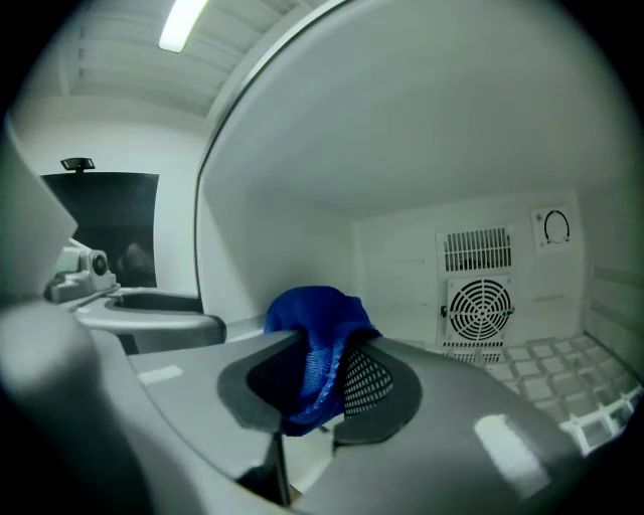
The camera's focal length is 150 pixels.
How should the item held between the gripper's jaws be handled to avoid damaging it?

It should be gripped gently and moved without pulling, so that the fabric does not snag or stretch.

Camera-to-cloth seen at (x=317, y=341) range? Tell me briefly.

Roughly 9.2 cm from the viewpoint.

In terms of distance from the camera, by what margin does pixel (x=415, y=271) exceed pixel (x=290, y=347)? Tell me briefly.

Looks like 11.0 cm.

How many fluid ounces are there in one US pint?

16 US fluid ounces

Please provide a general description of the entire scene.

A grey gripper is holding a piece of blue fabric in front of a white, box-like interior with a round vented fan cover on its back wall and a white grid at the lower right. To the left, outside the enclosure, there are a dark screen with a small device on top and some white and grey equipment. A bright light is mounted on the ceiling above.

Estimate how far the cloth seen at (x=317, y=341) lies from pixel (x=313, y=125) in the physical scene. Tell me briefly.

About 11.9 cm, straight-line.

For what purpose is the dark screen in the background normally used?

It is normally used to display images, video or other information.

